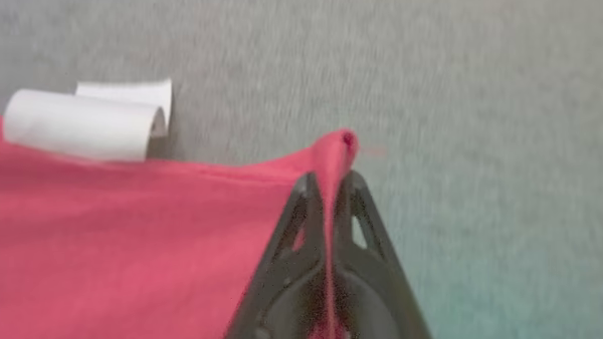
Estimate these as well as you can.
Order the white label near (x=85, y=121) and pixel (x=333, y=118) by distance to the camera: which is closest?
the white label near (x=85, y=121)
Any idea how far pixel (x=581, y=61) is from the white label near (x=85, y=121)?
16.8 cm
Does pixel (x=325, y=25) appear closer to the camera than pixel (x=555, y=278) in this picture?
no
